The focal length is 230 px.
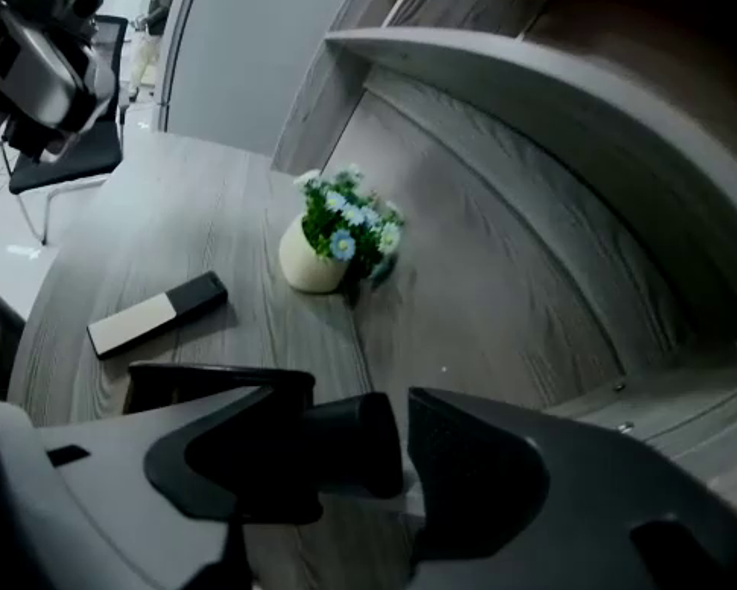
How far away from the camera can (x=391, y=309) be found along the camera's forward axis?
0.314m

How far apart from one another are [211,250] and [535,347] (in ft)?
1.328

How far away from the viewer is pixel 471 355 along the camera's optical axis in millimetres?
215

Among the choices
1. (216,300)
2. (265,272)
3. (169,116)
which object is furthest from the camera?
(169,116)

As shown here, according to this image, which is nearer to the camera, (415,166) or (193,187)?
(415,166)

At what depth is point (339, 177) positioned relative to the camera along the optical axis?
28.5 cm

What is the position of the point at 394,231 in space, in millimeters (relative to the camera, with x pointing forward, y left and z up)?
(267, -31, 74)

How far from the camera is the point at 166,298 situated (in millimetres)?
207

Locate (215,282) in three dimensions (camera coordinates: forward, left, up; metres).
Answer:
(0.250, 0.191, 0.014)

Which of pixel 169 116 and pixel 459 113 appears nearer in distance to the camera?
pixel 459 113

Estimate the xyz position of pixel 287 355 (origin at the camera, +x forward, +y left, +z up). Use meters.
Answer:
(0.282, 0.102, -0.079)

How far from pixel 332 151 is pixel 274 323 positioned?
17.76 inches

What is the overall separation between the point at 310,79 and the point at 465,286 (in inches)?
19.39

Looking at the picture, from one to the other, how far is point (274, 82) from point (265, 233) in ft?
2.172

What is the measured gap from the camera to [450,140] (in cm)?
22.4

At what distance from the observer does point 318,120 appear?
16.93 inches

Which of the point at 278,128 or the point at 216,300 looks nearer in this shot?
the point at 216,300

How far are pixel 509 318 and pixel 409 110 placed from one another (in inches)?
11.93

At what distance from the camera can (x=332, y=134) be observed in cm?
46.9

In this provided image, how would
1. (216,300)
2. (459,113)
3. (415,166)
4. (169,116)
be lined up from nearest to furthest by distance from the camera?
1. (459,113)
2. (216,300)
3. (415,166)
4. (169,116)

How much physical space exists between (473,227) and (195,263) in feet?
1.158

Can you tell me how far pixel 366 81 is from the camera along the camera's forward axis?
374 millimetres

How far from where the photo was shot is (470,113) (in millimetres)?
195
